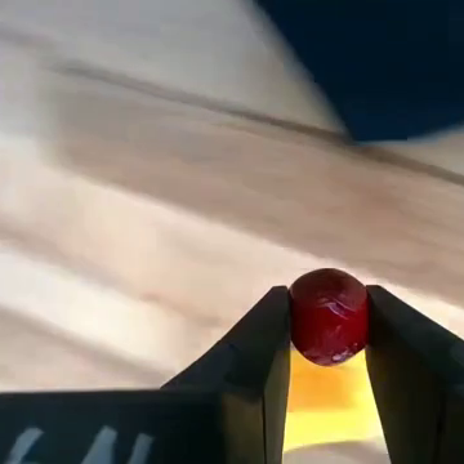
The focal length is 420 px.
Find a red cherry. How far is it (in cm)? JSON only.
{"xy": [328, 294], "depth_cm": 9.5}
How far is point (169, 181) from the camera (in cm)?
14.5
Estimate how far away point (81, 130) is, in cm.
14.3
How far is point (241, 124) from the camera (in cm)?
13.0
